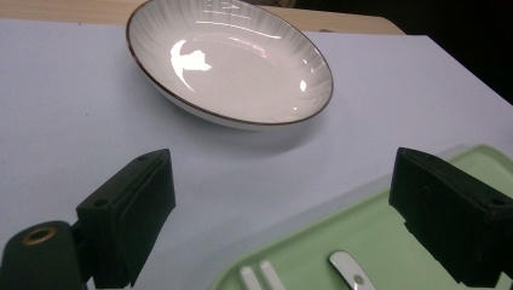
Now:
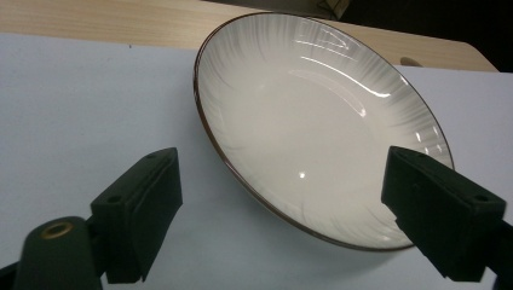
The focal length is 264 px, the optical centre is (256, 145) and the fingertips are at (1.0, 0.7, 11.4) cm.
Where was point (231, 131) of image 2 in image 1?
[163, 72]
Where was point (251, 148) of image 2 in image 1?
[180, 81]
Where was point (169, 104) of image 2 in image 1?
[114, 61]
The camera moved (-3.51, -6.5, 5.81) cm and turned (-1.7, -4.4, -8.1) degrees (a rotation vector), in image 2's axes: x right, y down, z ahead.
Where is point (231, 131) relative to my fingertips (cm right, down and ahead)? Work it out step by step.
Match in image 1: (163, 72)
Lens distortion: small
Without the rotation = (163, 72) rotated by (1.7, 4.4, 8.1) degrees = (196, 54)
Parallax in y = 54 − 131 = -77 px
Pixels from centre = 54 − 145 = -91 px
Depth = (focal length × move down − pixels from centre × move ahead) / parallax = (264 × (-6.5) − (-91) × 5.81) / (-77) = (-1716 − (-528.71)) / (-77) = -1187.29 / (-77) = 15.4 cm
Right of the camera = (x − centre x) × depth / focal length = (231 − 256) × 15.4 / 264 = -1.5 cm
Down from the camera = (y − centre y) × depth / focal length = (131 − 145) × 15.4 / 264 = -0.8 cm
Offset = (right, down, depth) − fingertips = (-1.5, -0.8, 15.4) − (1.0, 0.7, 11.4) = (-2.5, -1.5, 4.0) cm
Between the fingers? no
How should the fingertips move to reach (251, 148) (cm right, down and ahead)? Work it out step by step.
Match in image 1: (180, 81)
Lens distortion: small
Without the rotation = (180, 81) rotated by (1.7, 4.4, 8.1) degrees = (211, 65)
Parallax in y = 65 − 148 = -83 px
Pixels from centre = 65 − 145 = -80 px
Depth = (focal length × move down − pixels from centre × move ahead) / parallax = (264 × (-6.5) − (-80) × 5.81) / (-83) = (-1716 − (-464.8)) / (-83) = -1251.2 / (-83) = 15.1 cm
Right of the camera = (x − centre x) × depth / focal length = (251 − 256) × 15.1 / 264 = -0.3 cm
Down from the camera = (y − centre y) × depth / focal length = (148 − 145) × 15.1 / 264 = 0.2 cm
Offset = (right, down, depth) − fingertips = (-0.3, 0.2, 15.1) − (1.0, 0.7, 11.4) = (-1.3, -0.5, 3.7) cm
Between the fingers? no
